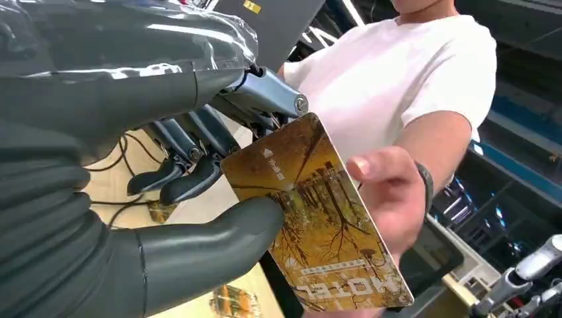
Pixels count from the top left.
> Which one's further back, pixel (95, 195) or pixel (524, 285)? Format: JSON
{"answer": "pixel (524, 285)"}
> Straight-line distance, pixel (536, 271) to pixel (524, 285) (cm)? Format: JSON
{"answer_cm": 9}
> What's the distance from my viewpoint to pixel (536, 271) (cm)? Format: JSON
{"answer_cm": 145}
